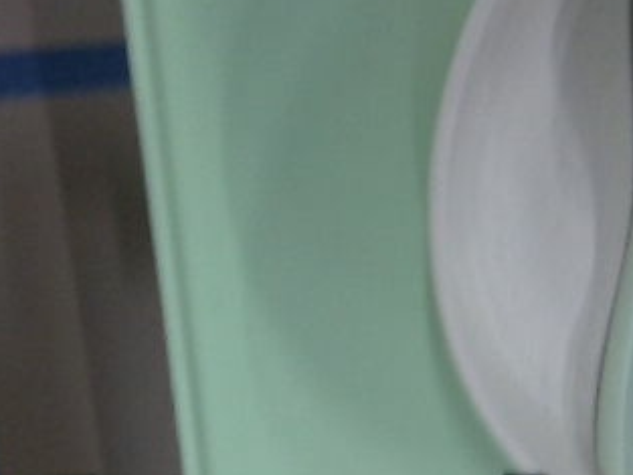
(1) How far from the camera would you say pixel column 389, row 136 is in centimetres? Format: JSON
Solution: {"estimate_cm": 24}
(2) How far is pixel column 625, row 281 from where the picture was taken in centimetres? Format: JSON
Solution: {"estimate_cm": 26}
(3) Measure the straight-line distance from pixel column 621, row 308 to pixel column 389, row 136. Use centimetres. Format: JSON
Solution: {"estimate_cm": 8}
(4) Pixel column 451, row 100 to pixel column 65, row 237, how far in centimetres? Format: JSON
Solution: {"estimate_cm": 10}
